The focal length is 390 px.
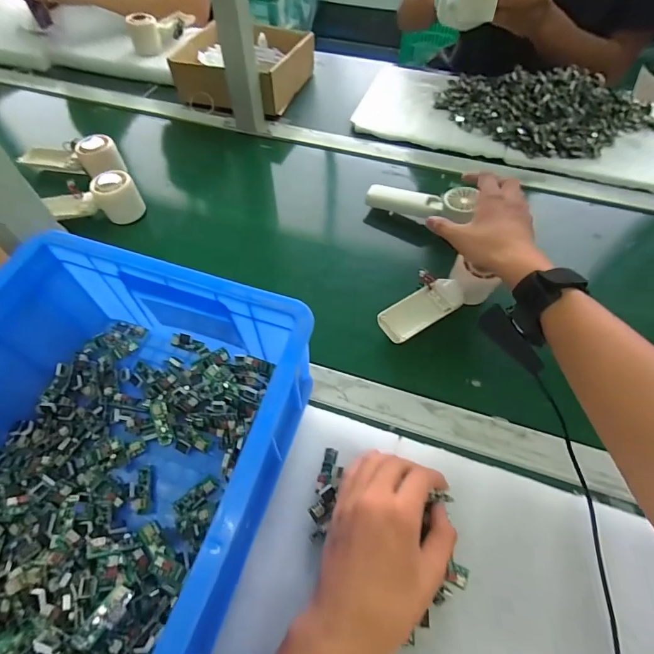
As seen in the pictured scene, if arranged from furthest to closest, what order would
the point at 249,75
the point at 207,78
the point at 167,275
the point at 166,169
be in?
the point at 166,169, the point at 207,78, the point at 249,75, the point at 167,275

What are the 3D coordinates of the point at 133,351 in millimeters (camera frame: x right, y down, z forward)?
(-203, 25, 407)

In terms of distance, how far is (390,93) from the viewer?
0.760 m

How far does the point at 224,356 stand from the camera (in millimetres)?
395

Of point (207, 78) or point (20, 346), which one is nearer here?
point (20, 346)

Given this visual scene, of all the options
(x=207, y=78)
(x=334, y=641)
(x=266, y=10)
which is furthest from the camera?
(x=266, y=10)

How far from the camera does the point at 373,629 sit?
0.234 m

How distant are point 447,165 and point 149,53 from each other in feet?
2.152

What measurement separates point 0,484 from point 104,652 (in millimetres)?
164

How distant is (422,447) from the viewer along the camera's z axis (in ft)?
1.180

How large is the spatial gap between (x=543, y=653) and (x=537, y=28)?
2.743 ft

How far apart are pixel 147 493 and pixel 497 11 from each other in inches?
32.73

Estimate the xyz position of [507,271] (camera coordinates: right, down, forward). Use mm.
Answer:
(165, -50, 354)

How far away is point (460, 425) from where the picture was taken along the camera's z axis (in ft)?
1.333

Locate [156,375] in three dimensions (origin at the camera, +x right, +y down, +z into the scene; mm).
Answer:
(-165, 47, 378)

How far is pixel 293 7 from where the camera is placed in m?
2.239

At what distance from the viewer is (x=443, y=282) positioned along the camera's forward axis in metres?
0.476

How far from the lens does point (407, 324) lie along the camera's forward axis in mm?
454

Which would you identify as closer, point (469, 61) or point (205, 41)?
point (205, 41)

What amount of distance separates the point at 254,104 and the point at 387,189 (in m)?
0.289

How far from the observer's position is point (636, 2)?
710 mm

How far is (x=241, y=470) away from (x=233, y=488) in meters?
0.011

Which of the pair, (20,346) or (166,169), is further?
(166,169)
